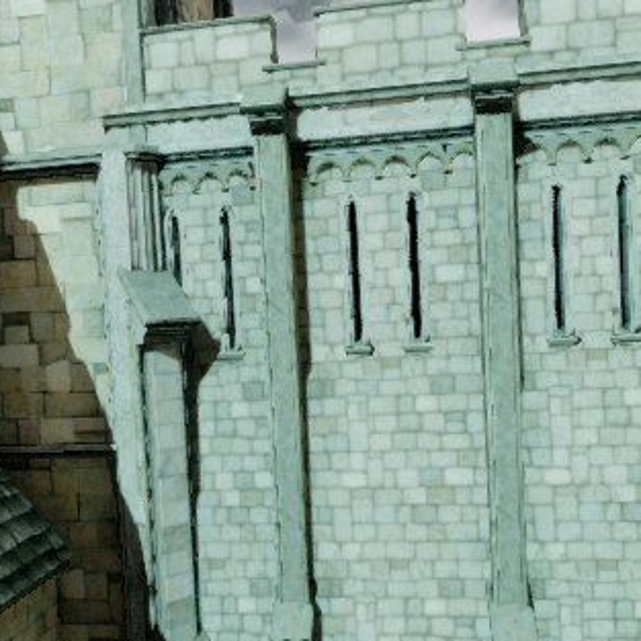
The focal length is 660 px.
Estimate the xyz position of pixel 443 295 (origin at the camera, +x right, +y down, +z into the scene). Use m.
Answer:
(1.97, -0.37, 10.59)

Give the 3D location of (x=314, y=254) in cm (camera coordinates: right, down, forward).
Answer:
(-11, -105, 1088)

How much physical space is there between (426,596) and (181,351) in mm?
5652

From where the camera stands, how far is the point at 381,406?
1066 cm

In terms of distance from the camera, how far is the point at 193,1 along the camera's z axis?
14.9 m

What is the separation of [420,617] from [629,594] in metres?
3.23

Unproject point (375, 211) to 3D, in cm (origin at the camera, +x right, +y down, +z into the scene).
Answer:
(89, -173, 1074)

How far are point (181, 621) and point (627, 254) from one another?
9.22 m

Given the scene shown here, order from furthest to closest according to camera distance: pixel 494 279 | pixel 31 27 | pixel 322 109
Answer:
pixel 31 27 → pixel 322 109 → pixel 494 279

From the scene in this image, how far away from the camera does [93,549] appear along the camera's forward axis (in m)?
11.2

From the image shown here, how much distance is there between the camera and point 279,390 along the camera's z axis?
34.0 feet

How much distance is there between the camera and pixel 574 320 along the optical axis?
10.3 meters

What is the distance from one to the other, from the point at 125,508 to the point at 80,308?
349 centimetres

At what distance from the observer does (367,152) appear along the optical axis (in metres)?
10.7

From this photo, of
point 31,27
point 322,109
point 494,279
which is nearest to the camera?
point 494,279

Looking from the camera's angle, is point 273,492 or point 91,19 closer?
point 273,492

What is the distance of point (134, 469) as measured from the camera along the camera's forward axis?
10738 millimetres

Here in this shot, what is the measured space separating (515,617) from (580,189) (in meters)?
6.64

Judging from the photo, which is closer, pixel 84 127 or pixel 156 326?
pixel 156 326

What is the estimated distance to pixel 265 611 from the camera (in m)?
10.6

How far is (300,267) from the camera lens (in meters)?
10.9

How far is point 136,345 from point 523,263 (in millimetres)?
6267

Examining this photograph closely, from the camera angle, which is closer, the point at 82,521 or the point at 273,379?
the point at 273,379
